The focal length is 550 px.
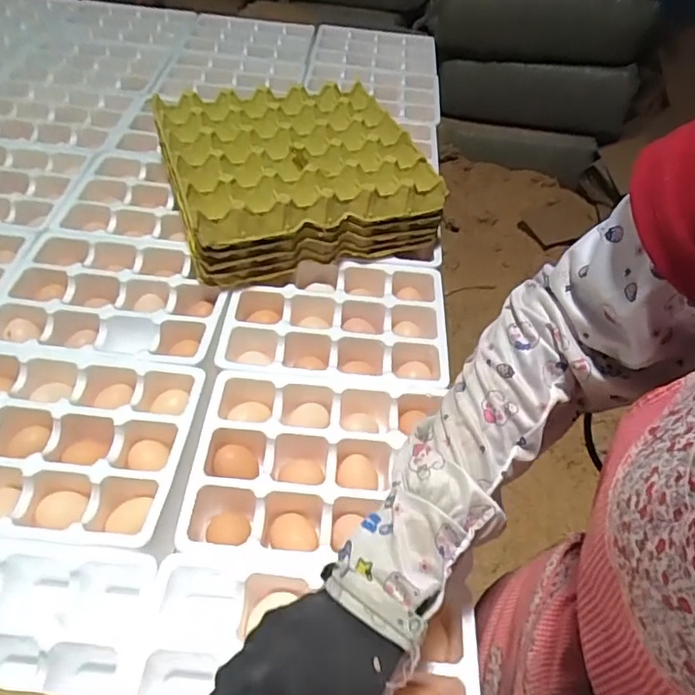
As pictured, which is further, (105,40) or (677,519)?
(105,40)

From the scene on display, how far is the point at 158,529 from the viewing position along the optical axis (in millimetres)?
450

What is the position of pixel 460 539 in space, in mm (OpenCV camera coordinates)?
(66, 113, 323)

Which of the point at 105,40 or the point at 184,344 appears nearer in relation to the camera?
the point at 184,344

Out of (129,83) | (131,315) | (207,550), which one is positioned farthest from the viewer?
(129,83)

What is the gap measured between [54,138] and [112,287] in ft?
1.215

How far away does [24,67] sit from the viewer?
0.996 metres

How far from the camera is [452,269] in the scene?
1.925 metres

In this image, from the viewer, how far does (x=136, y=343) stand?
1.976 feet

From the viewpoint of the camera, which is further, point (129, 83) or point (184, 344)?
point (129, 83)

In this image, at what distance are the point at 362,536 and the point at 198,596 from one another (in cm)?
22.1

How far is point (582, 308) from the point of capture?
1.047ft

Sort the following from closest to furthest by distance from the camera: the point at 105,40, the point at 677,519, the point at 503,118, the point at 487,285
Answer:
the point at 677,519 < the point at 105,40 < the point at 487,285 < the point at 503,118

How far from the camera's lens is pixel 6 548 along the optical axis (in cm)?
43.3

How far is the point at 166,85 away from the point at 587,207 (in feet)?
5.266

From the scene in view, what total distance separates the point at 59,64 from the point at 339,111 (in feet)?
2.065

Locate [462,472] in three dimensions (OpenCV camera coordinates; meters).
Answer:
(0.067, 0.073, 0.322)

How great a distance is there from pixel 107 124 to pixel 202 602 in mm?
770

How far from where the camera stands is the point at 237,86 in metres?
1.057

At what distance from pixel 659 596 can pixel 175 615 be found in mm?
404

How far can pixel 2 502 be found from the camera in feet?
1.624

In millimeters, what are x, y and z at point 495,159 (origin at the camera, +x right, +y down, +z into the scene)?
(603, -765, 2243)

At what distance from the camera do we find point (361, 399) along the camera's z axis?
559 mm
